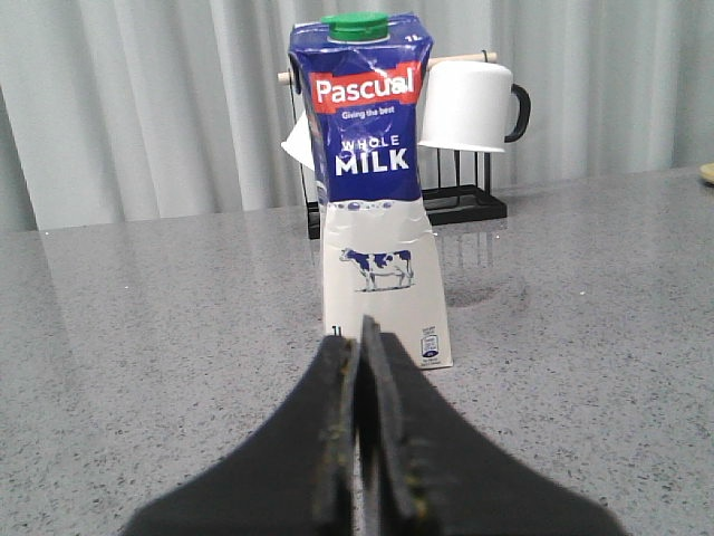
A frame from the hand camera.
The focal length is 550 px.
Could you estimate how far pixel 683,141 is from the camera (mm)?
784mm
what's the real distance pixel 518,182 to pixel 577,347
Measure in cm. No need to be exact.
48cm
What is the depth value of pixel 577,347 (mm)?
338mm
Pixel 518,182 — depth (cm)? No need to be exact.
78cm
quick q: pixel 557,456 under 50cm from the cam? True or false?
true
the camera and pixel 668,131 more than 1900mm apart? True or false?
false
